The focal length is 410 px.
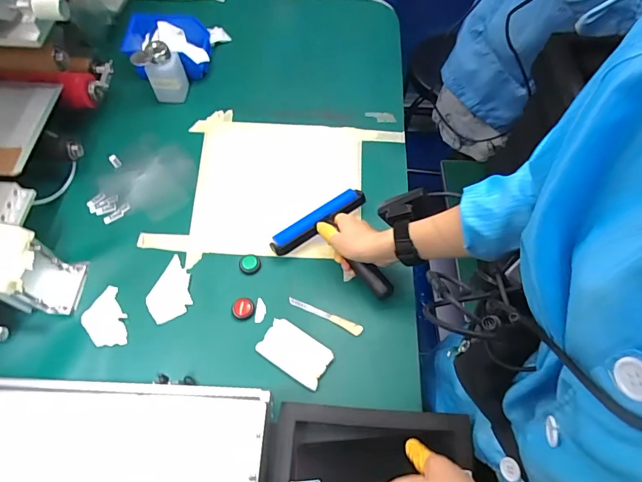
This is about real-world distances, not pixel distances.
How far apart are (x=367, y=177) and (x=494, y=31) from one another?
32.8 centimetres

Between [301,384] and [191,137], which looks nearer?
[301,384]

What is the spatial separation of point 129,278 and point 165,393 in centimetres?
22.1

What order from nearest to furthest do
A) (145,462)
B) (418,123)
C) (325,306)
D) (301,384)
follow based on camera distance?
(145,462)
(301,384)
(325,306)
(418,123)

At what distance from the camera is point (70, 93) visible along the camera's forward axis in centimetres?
64.7

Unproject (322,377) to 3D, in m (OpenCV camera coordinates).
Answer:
(0.002, 0.178, 0.540)

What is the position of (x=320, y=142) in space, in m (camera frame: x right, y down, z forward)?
(-0.001, -0.182, 0.758)

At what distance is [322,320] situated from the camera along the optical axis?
22.94 inches

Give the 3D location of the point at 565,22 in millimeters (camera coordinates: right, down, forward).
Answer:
(361, -322, 593)

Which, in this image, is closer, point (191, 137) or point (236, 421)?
point (236, 421)

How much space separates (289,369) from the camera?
546 millimetres

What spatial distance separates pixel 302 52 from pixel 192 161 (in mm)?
366

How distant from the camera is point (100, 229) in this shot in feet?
2.109

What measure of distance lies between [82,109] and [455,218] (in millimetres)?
620

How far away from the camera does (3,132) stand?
1.843 ft

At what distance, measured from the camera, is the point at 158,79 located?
0.708 m

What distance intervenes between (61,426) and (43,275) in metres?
0.238

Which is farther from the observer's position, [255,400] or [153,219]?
[153,219]

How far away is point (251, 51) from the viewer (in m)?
0.855

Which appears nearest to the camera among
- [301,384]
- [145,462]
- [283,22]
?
[145,462]

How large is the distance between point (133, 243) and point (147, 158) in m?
0.160

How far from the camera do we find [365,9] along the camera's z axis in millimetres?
896

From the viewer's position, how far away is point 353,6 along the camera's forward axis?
89.5 centimetres
